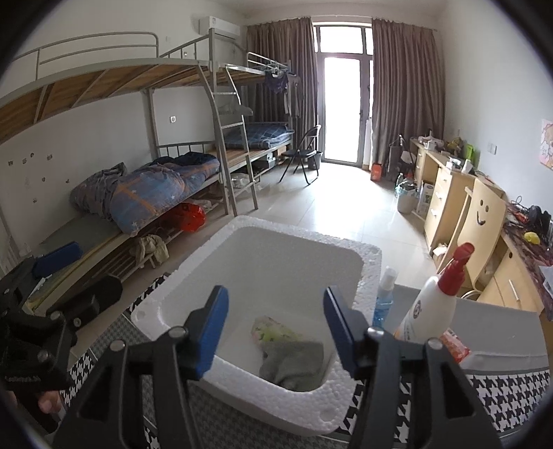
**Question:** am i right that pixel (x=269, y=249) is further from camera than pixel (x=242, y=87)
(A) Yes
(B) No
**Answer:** B

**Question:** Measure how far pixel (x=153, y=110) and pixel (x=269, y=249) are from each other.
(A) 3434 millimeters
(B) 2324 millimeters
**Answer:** B

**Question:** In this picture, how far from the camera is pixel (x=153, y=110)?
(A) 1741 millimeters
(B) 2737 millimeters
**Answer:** A

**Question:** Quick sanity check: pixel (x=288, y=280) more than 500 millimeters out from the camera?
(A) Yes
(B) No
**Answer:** B

